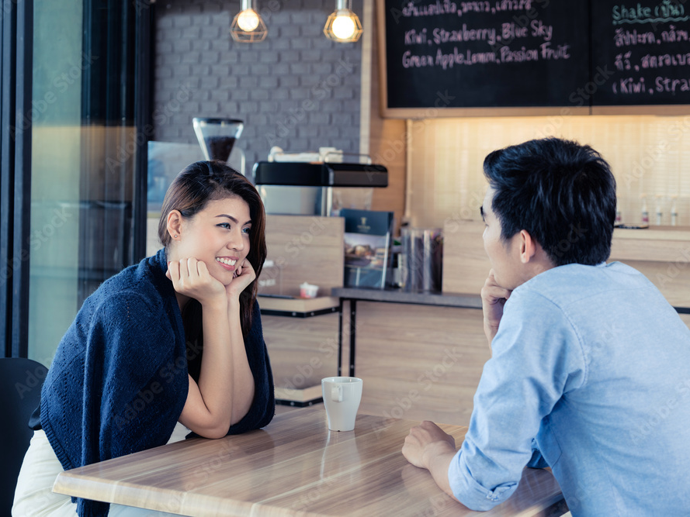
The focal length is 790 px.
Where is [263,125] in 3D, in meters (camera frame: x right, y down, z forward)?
(-0.53, -0.86, 5.11)

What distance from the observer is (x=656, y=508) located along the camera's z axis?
3.62 feet

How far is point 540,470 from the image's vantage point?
4.42ft

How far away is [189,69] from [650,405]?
4.72 m

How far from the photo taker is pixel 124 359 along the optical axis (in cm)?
141

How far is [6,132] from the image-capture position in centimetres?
292

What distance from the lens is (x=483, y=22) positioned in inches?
166

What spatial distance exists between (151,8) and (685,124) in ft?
11.6

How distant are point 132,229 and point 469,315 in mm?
1585

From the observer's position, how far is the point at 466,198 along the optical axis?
458 centimetres

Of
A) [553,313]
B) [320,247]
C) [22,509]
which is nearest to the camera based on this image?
[553,313]

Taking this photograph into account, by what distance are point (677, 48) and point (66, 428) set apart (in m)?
3.49

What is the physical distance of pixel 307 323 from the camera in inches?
135

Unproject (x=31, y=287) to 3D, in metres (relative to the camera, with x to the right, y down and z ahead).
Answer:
(-1.23, 0.11, 3.12)

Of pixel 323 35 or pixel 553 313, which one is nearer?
pixel 553 313

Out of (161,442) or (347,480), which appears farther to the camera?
(161,442)

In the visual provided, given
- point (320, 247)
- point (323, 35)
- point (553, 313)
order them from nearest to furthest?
point (553, 313) → point (320, 247) → point (323, 35)

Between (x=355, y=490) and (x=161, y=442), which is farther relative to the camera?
(x=161, y=442)

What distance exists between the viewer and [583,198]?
1164 millimetres

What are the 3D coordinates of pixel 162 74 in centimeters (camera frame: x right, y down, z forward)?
(-125, -126, 543)

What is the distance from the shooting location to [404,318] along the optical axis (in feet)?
11.0

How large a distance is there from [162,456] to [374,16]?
353 centimetres

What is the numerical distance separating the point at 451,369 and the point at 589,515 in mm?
2132
